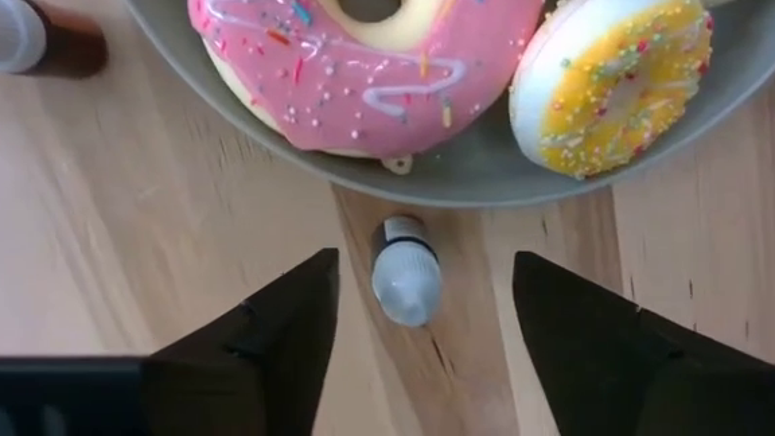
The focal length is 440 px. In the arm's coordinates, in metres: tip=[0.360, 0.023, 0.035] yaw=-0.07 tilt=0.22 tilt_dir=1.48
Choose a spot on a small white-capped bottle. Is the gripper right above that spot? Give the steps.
Small white-capped bottle: pixel (405, 280)
Where the gripper would land: (435, 273)
Offset right in the picture ≈ -0.008 m
Offset up in the picture ≈ 0.000 m
Picture right, in the arm's axes = (cos(yaw), sin(yaw)) = (cos(-0.07), sin(-0.07)) = (0.998, -0.070)
Picture up, in the arm's axes = (-sin(yaw), cos(yaw)) = (0.070, 0.998)
Move = offset right · picture right + offset up · picture up = -0.008 · (0.998, -0.070) + 0.000 · (0.070, 0.998) = (-0.008, 0.001) m
New position = tip + move = (0.360, 0.023) + (-0.008, 0.001) = (0.352, 0.024) m
Length of the move = √((-0.008)² + 0.001²) = 0.008 m
Lined up (within 0.02 m)? 0.008 < 0.02, so yes
